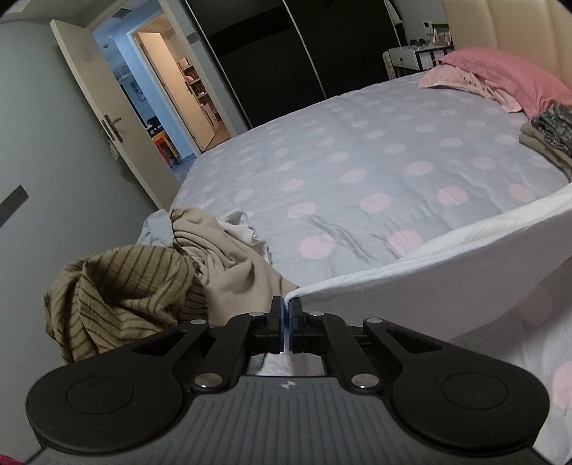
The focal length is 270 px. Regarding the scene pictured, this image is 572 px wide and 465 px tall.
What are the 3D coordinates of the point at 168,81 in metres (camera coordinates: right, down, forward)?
(-1.429, -1.899, 2.510)

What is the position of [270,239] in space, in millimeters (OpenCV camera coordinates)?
(-45, -5, 627)

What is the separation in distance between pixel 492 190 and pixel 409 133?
0.388m

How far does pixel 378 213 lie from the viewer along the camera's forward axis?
0.554m

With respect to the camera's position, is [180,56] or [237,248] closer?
[237,248]

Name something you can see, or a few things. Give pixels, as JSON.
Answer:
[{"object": "white garment", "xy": [447, 272]}]

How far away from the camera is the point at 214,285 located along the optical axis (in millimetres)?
365

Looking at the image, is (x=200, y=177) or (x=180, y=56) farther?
(x=180, y=56)

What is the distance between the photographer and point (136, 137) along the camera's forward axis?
1.647 metres

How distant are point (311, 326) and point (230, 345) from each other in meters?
0.038

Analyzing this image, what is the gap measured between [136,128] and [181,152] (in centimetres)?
121.9

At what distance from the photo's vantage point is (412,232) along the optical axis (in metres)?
0.478

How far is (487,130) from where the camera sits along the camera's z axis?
0.629m

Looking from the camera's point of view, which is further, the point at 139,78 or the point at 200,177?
the point at 139,78

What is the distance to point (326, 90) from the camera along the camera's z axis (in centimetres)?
202.0

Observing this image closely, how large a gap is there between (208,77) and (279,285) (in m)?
1.979

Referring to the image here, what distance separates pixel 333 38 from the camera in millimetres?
1725

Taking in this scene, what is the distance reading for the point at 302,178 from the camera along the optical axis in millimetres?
777
